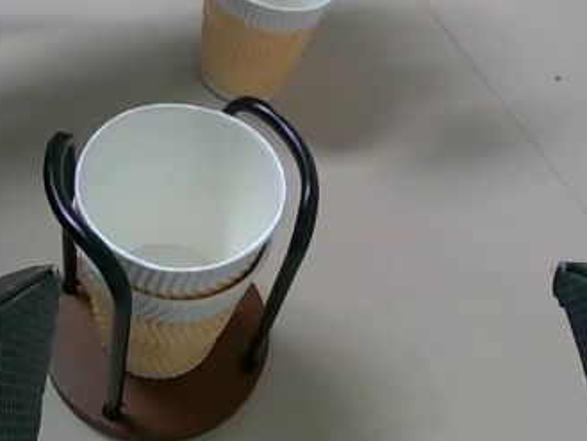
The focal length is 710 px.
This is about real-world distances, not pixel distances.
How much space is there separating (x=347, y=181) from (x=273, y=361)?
0.12 meters

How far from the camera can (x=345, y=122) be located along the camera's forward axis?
0.43 m

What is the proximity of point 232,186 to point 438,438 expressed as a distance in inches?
6.20

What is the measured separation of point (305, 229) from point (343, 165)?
0.539 ft

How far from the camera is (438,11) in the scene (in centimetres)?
52.1

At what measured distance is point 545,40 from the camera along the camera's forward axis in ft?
1.75

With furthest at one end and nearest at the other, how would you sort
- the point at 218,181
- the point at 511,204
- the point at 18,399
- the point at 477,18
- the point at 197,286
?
the point at 477,18, the point at 511,204, the point at 218,181, the point at 197,286, the point at 18,399

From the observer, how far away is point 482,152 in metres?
0.45

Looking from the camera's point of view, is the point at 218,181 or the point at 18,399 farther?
the point at 218,181

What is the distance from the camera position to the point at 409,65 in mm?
479

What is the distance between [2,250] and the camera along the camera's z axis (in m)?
0.33

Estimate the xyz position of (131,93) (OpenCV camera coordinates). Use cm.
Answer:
(-9.5, -7.4, 40.4)

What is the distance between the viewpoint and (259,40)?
15.03 inches

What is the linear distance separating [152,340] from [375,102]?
24.6cm

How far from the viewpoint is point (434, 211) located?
0.41m

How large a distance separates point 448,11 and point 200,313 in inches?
14.35

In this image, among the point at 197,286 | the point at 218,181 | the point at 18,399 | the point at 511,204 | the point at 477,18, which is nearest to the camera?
the point at 18,399

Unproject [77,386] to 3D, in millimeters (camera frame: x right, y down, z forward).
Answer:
(-92, 71, 296)

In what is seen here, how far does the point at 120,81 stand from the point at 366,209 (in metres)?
0.16

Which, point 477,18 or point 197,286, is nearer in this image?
point 197,286

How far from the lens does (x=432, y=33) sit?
19.92 inches

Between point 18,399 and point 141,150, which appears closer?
point 18,399

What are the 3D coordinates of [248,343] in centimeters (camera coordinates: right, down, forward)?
(-2.1, 5.7, 32.7)
